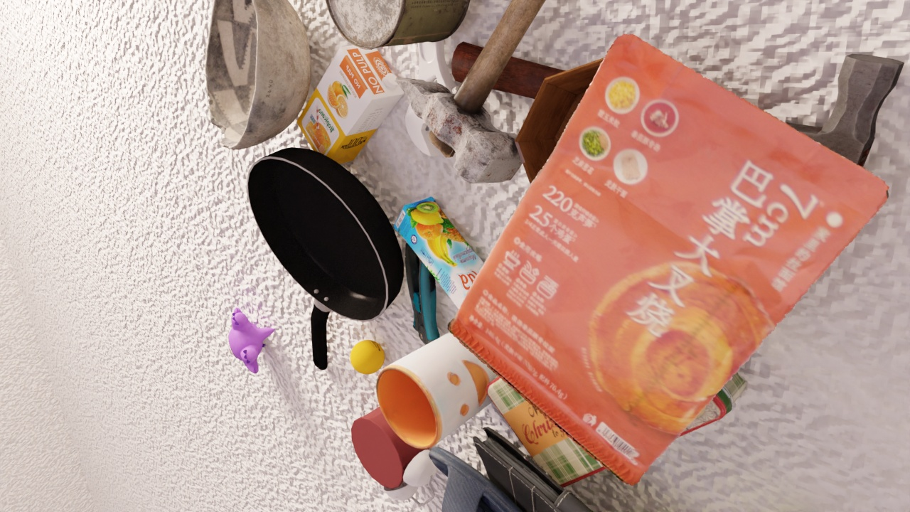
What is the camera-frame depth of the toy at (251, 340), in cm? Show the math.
Edges: (271, 328), (253, 373)
True size across the line of sight ≈ 7.2 cm
Size in pixels = √((271 - 253)² + (373 - 328)²) = 48 px
Focal length ≈ 650 px
Depth = focal length × true size / size in pixels = 650 × 7.2 / 48 = 97.5 cm
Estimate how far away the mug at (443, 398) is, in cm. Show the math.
Edges: (391, 429), (489, 367)
True size across the line of sight ≈ 10.9 cm
Size in pixels = √((489 - 391)² + (429 - 367)²) = 116 px
Depth = focal length × true size / size in pixels = 650 × 10.9 / 116 = 61.1 cm
